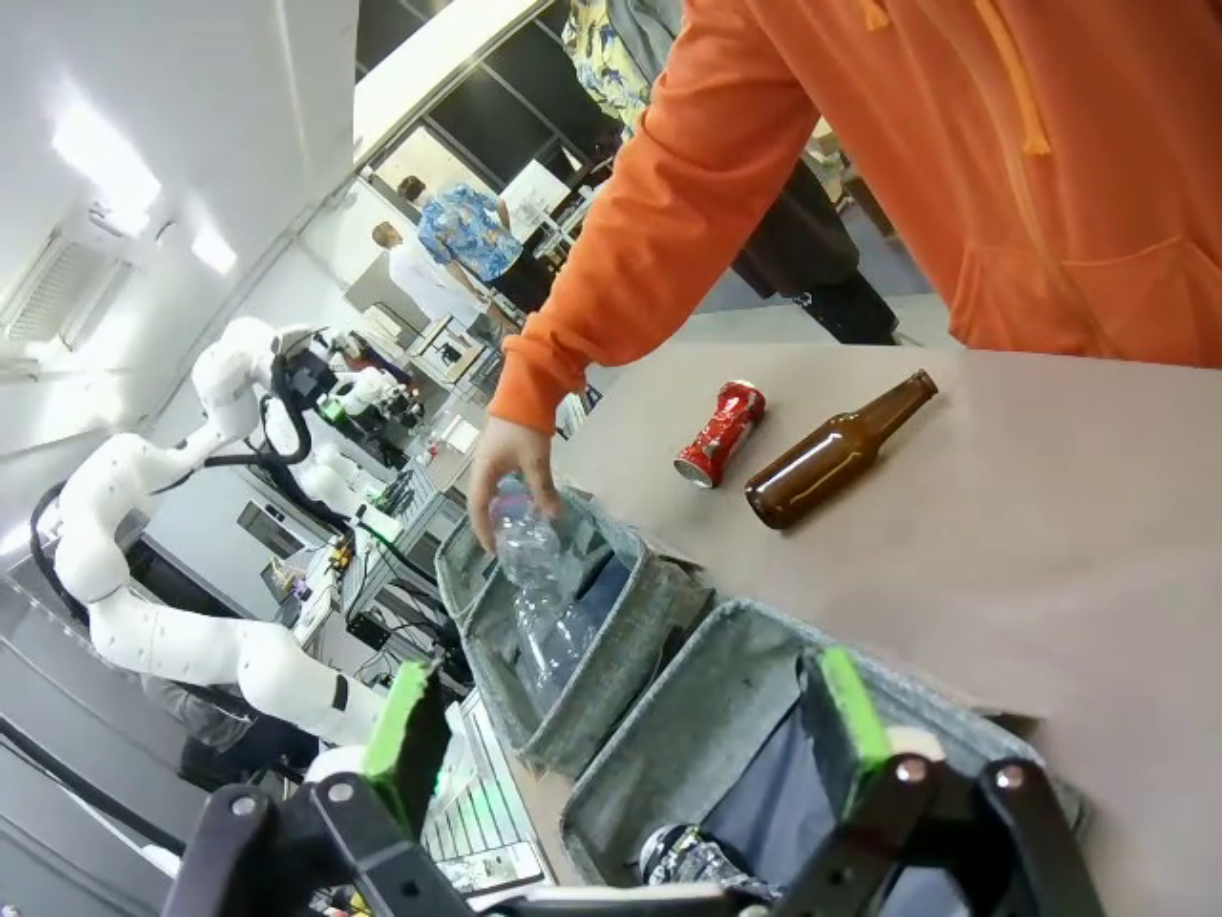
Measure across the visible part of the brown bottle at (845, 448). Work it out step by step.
Actual size ≈ 5.1 cm
Endpoints: (827, 423), (862, 471)
Size in the image = sqrt((862 - 827)^2 + (471 - 423)^2) = 59 px
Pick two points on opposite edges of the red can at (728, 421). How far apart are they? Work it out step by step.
Actual size ≈ 12.5 cm
Endpoints: (692, 480), (751, 386)
Size in the image = sqrt((751 - 692)^2 + (480 - 386)^2) = 111 px
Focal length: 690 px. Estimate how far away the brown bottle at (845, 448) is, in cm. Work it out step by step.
Distance from the camera = focal length * actual size / size in the image = 690 * 5.1 / 59 = 59.6 cm
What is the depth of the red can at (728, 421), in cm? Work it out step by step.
Distance from the camera = focal length * actual size / size in the image = 690 * 12.5 / 111 = 77.7 cm
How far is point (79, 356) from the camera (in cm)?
276.9
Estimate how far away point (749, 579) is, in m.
0.61
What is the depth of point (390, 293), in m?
5.33
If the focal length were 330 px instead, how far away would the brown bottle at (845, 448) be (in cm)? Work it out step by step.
Distance from the camera = focal length * actual size / size in the image = 330 * 5.1 / 59 = 28.5 cm
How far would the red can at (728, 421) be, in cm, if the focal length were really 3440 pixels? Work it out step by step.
Distance from the camera = focal length * actual size / size in the image = 3440 * 12.5 / 111 = 387.4 cm
